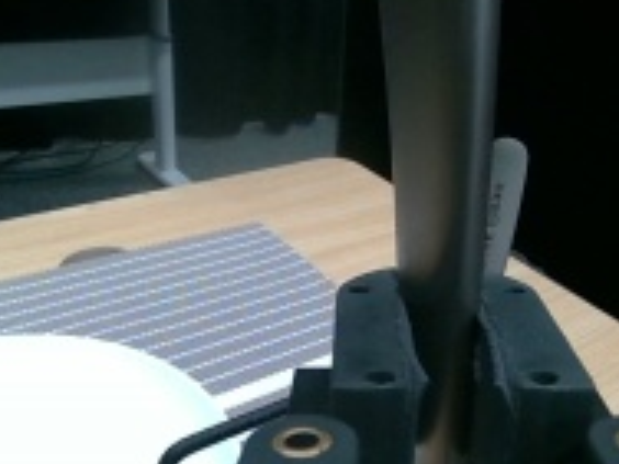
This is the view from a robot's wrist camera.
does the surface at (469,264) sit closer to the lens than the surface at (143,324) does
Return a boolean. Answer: True
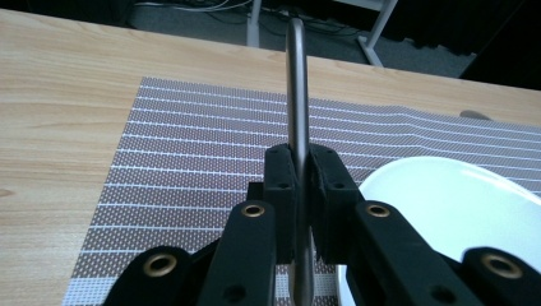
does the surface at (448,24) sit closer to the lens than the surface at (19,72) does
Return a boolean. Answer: False
